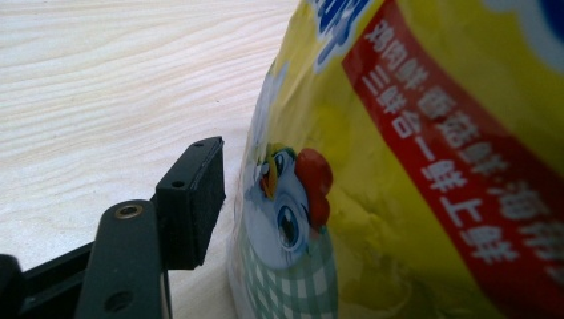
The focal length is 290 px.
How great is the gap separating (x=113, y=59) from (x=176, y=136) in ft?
0.25

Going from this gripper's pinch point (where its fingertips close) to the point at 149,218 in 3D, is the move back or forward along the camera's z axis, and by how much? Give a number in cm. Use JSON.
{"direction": "back", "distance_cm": 4.5}

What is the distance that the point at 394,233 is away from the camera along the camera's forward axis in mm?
41

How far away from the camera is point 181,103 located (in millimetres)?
184

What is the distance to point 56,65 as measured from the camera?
17.3cm

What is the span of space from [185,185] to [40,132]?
0.413ft

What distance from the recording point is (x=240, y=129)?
18.4 cm

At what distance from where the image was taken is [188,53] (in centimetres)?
21.2

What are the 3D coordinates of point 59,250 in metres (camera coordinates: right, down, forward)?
(-0.093, 0.038, 0.119)

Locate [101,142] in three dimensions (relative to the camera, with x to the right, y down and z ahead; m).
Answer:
(-0.096, -0.009, 0.152)

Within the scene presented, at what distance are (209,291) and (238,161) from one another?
7.2 cm

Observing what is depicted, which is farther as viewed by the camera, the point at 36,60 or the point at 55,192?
the point at 36,60

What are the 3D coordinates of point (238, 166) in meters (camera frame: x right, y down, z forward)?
(-0.025, 0.004, 0.168)

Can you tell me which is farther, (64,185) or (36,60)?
(36,60)

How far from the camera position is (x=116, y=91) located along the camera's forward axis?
0.17 m

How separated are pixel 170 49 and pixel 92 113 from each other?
77 mm

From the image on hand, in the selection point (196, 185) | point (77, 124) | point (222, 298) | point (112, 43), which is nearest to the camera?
point (196, 185)

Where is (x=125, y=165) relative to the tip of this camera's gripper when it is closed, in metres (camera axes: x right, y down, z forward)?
(-0.091, 0.001, 0.038)

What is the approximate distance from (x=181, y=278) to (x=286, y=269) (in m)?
0.08

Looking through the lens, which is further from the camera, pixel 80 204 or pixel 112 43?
pixel 112 43

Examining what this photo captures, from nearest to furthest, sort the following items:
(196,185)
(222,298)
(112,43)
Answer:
(196,185) < (222,298) < (112,43)

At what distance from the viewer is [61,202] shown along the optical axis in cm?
13.0

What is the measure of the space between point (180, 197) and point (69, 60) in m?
0.17

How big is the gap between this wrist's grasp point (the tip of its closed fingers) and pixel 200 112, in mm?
100

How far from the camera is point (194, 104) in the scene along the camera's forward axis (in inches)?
7.31

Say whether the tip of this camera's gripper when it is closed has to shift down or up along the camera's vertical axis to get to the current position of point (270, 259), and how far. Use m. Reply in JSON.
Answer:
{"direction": "down", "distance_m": 0.022}

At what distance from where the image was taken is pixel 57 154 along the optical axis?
14.2 cm
